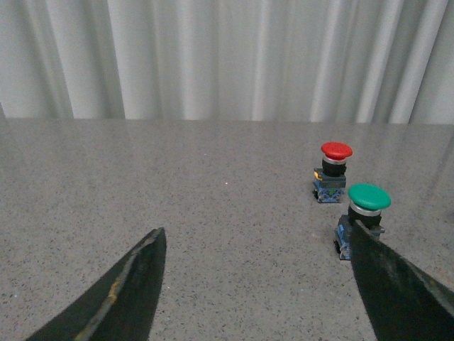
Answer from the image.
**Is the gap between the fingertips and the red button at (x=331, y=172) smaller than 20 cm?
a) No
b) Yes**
a)

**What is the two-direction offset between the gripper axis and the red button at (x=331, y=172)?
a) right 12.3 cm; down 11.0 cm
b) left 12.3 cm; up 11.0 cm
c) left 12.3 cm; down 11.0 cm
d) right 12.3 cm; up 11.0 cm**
a)

